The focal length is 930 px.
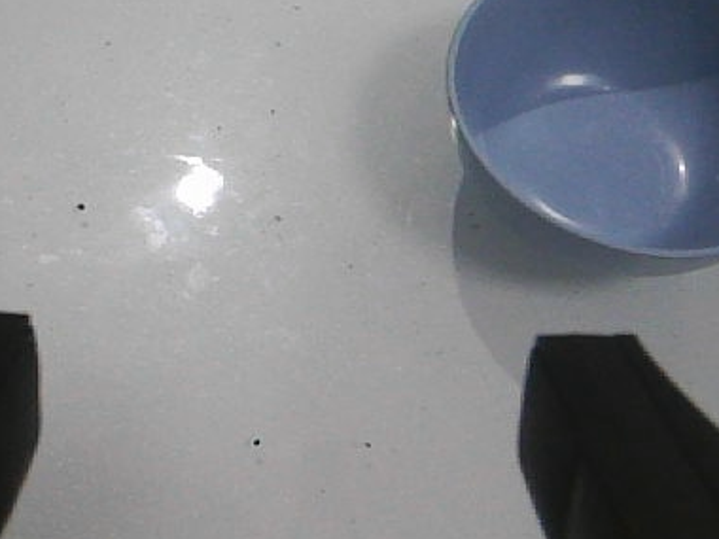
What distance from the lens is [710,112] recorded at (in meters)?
0.380

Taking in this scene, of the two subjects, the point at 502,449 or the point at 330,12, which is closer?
the point at 502,449

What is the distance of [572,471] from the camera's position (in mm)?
95

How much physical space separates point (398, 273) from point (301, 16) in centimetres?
13.4

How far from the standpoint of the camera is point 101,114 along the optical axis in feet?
1.243

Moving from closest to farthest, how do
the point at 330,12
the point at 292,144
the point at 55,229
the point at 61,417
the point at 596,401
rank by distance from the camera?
the point at 596,401
the point at 61,417
the point at 55,229
the point at 292,144
the point at 330,12

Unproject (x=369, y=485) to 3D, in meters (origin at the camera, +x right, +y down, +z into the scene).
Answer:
(0.003, 0.072, 0.323)

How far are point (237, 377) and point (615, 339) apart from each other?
239 millimetres

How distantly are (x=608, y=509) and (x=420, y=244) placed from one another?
28.1 cm

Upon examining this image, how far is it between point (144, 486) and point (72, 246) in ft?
0.314

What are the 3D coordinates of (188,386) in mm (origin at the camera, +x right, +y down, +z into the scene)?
(-61, 41, 331)

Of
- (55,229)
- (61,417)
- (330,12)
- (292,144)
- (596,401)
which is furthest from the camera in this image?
(330,12)

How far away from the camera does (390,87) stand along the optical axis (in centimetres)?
39.7

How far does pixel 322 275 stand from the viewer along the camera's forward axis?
355 millimetres

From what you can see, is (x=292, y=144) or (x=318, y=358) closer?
(x=318, y=358)

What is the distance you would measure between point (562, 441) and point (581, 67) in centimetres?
32.3

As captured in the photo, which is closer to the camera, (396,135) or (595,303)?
(595,303)

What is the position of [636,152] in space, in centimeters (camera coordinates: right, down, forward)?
(11.3, -4.8, 38.7)

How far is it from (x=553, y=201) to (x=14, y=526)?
23.0 cm

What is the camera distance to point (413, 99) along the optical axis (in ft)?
1.298

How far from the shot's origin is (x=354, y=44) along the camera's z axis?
0.406m

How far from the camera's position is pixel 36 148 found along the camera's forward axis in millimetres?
369

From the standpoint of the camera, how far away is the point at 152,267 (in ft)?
1.149
